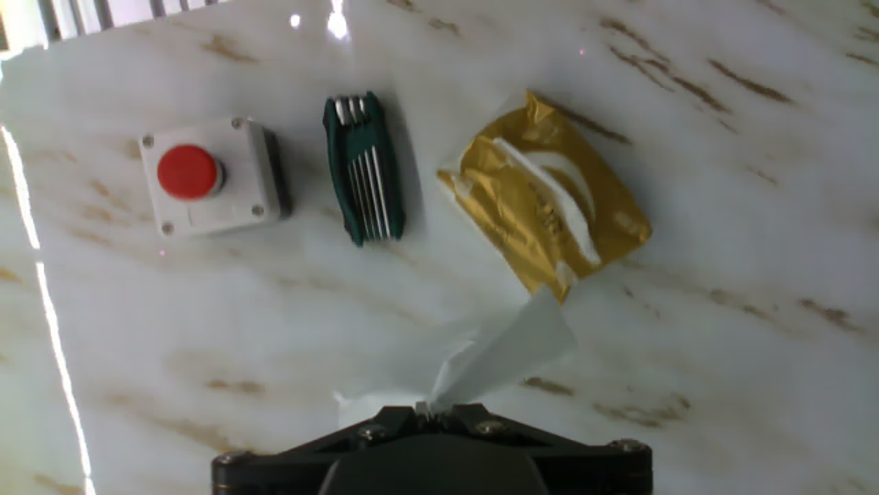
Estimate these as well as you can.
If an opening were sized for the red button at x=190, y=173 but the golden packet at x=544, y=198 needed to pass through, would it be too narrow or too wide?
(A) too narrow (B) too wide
(A)
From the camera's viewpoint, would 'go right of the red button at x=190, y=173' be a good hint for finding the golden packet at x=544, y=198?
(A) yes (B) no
(A)
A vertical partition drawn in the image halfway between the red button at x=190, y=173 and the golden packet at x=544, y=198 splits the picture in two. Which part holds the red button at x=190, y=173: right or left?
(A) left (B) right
(A)
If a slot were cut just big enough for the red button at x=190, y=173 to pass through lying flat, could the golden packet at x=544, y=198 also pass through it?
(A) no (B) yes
(A)
